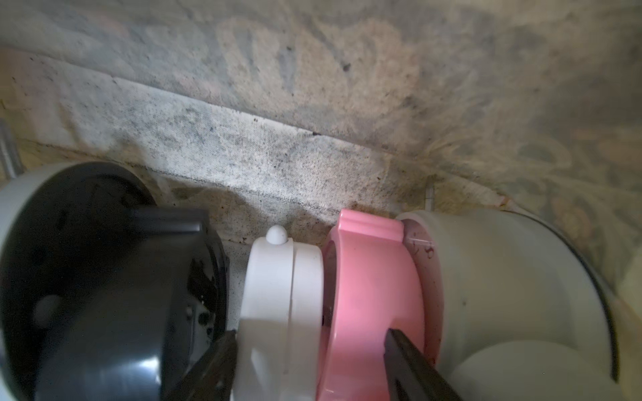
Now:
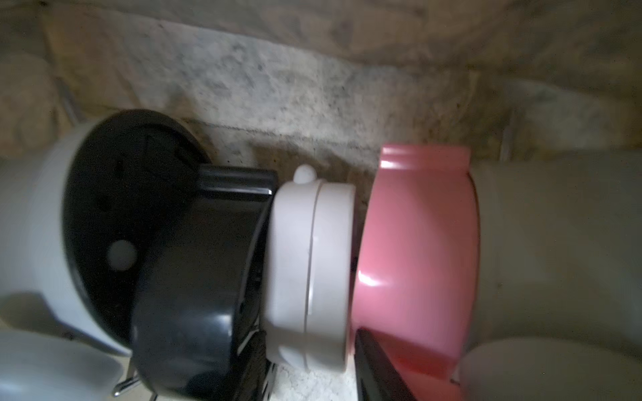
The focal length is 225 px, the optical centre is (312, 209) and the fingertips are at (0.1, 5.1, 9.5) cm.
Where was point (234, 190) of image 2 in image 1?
[170, 230]
